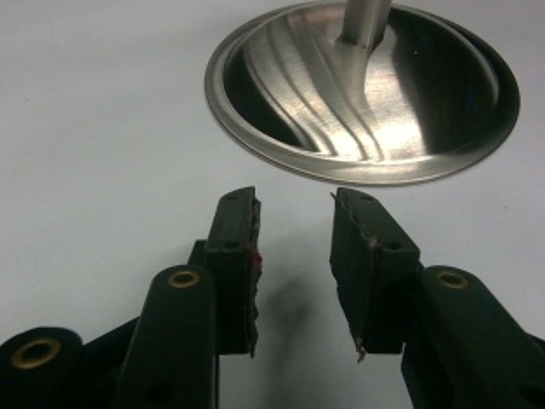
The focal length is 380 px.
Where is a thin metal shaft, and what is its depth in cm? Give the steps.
Position in the image: (372, 19)
Edges: (343, 16), (384, 26)
Size in pixels = sqrt((384 - 343)^2 + (26 - 16)^2) = 42 px
Physical size ≈ 1.7 cm
Distance = focal length * physical size / size in pixels = 380 * 1.7 / 42 = 15.4 cm
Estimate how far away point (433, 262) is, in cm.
12.3
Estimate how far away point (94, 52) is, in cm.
20.7
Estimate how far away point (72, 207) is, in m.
0.14
